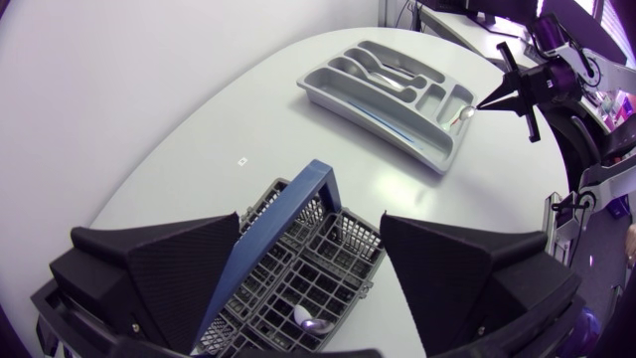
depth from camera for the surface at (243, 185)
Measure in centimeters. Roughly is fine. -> 41
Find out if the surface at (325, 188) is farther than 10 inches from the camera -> Nope.
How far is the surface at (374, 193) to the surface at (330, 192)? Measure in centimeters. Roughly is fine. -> 21
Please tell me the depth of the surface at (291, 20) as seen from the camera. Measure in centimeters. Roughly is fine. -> 68
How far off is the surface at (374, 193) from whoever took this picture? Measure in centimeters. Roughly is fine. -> 37
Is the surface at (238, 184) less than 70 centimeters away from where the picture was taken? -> Yep.
